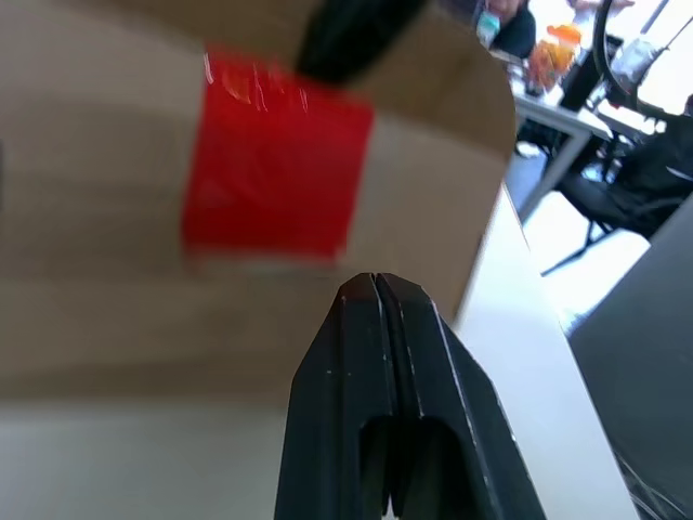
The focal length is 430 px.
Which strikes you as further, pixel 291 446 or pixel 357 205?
pixel 357 205

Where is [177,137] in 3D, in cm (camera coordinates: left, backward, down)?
(4.2, -10.7, -3.1)

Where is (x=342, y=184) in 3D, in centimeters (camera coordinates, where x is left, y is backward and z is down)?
(0.1, -12.9, -2.3)

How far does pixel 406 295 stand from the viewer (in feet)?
0.26

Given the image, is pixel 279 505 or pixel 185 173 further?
pixel 185 173

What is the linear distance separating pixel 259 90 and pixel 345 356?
75 mm

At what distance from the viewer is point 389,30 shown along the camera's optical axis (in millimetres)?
135

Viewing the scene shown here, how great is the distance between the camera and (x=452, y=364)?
0.213 feet

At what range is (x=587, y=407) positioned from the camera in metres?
0.26

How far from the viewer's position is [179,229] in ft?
0.38

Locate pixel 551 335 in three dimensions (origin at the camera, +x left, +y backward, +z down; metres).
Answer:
(-0.149, -0.308, 0.053)

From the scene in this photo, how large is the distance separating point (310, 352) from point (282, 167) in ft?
0.21

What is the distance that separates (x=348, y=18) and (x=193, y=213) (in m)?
0.07

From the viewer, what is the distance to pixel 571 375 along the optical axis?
283mm

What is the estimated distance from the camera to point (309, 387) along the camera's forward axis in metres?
0.06

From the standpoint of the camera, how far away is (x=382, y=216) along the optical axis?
138 millimetres

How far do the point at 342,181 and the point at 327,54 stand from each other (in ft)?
0.14

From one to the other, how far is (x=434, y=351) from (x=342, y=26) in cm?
10.7

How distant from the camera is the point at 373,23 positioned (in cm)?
13.1
